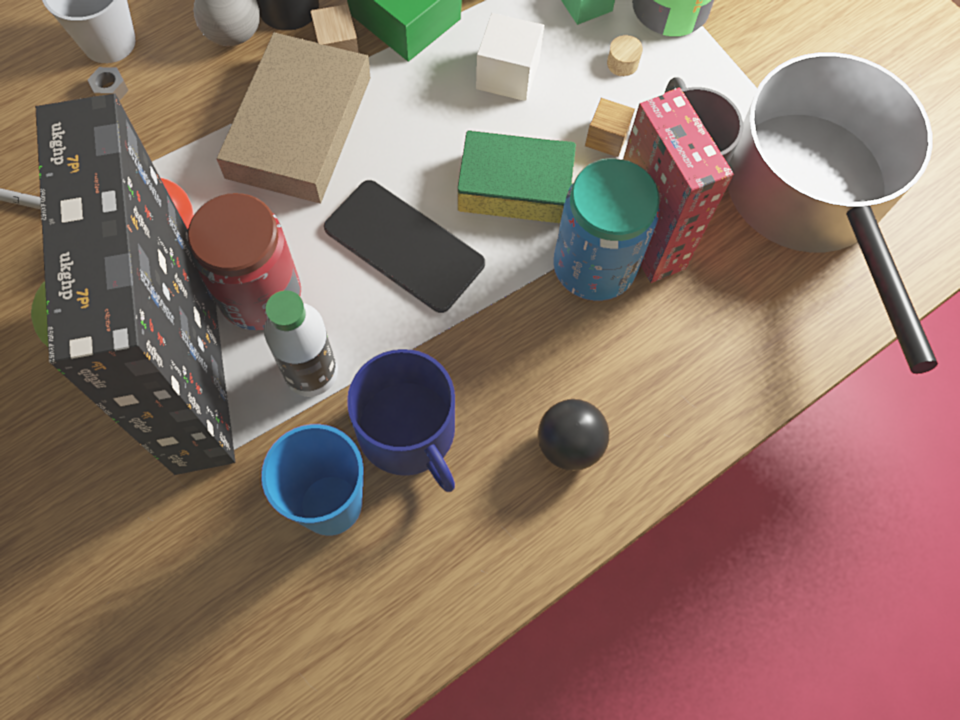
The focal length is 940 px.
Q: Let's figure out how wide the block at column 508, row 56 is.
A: My estimate is 6.1 centimeters.
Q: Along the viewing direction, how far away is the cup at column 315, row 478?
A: The depth is 83.1 centimeters.
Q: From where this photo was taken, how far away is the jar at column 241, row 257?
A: It's roughly 78.0 centimeters from the lens.
